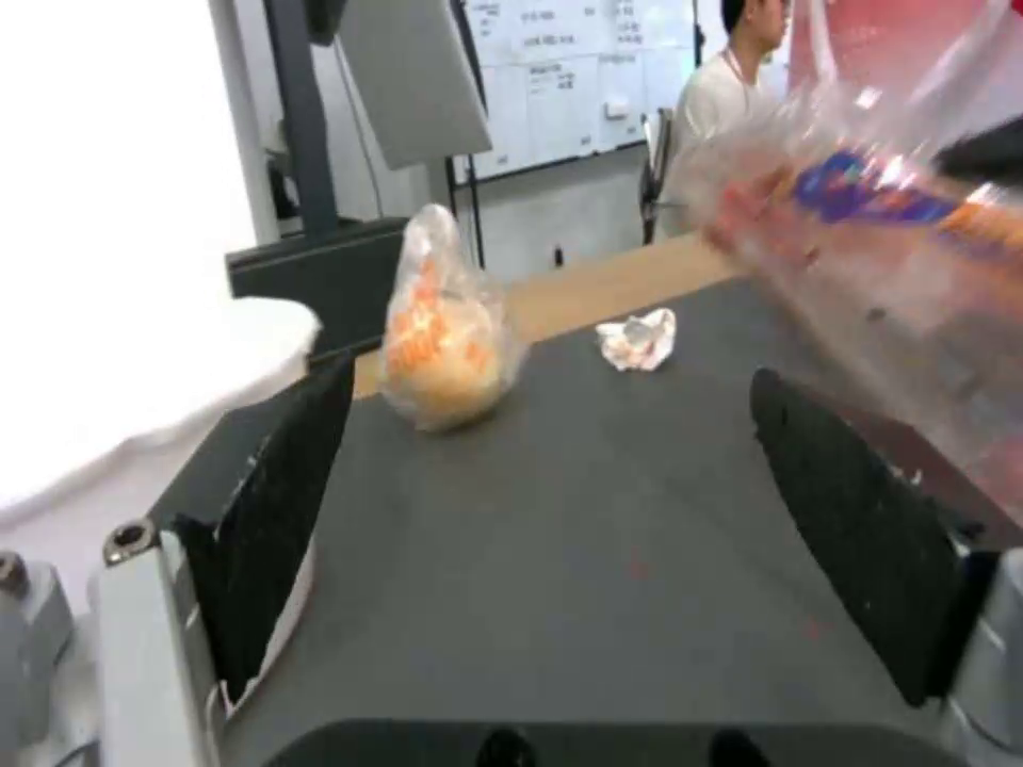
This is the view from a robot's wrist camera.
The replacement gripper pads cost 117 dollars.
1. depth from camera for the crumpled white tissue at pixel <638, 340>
38.1 cm
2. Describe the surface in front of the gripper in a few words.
A dark grey, flat tabletop
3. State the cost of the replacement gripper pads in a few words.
117 dollars
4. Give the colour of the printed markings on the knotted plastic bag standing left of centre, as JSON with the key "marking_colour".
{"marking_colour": "orange"}
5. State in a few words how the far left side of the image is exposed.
Overexposed, washed out to white
